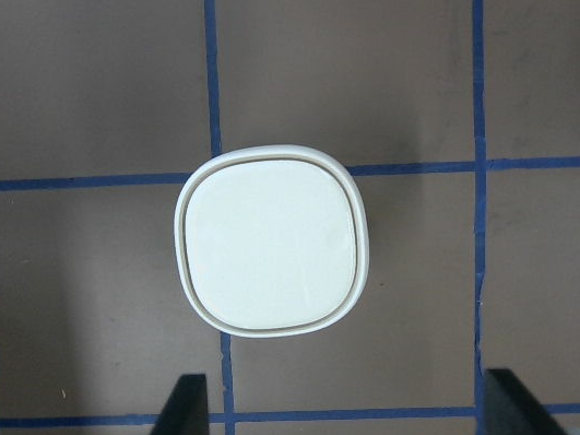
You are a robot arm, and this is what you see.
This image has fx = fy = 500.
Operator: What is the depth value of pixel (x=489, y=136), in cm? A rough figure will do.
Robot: 45
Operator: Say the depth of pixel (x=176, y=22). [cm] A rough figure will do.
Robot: 46
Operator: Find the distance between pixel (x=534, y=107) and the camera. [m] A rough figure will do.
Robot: 0.45
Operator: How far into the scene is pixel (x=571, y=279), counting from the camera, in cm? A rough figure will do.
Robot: 47
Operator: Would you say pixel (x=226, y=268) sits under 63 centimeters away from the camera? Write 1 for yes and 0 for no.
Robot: 1
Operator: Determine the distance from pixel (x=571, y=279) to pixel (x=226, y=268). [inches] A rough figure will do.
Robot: 13
